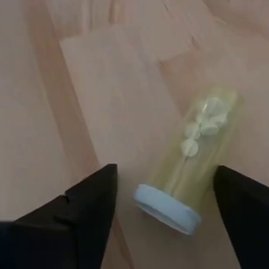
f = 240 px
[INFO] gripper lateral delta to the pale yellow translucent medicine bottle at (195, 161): Right 1 centimeter.
